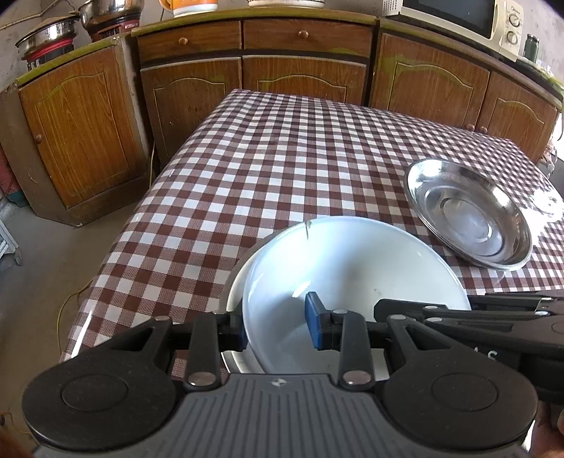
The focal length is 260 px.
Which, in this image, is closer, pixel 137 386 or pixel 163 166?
pixel 137 386

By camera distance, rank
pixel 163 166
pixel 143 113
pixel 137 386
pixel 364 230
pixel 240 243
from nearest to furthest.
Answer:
pixel 137 386 → pixel 364 230 → pixel 240 243 → pixel 143 113 → pixel 163 166

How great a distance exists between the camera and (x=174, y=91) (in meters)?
0.719

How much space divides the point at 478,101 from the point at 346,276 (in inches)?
32.70

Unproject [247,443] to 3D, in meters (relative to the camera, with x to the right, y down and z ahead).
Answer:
(-0.007, 0.040, 0.039)

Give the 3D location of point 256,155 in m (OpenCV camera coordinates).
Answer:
(-0.037, -0.125, 0.376)

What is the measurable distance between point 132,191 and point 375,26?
1.037 m

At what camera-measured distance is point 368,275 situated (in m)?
0.170

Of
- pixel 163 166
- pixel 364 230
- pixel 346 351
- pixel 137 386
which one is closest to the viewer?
pixel 137 386

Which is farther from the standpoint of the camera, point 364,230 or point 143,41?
point 143,41

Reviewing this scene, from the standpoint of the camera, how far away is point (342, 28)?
0.529 metres

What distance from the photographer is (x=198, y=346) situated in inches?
2.99

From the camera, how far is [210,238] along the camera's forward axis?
26.2 centimetres

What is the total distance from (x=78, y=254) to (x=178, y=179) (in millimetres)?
798

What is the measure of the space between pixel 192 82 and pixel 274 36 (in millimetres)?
297

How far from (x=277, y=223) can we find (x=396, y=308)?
168mm

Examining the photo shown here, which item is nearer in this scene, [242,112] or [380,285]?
[380,285]

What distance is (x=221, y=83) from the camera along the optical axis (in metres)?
0.695

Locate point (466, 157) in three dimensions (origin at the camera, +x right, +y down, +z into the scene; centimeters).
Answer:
(39.0, -17.2, 43.1)

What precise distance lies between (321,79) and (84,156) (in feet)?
2.775

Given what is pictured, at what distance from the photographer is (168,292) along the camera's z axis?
0.710 feet

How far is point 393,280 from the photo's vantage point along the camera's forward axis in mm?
164

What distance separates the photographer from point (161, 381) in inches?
2.18
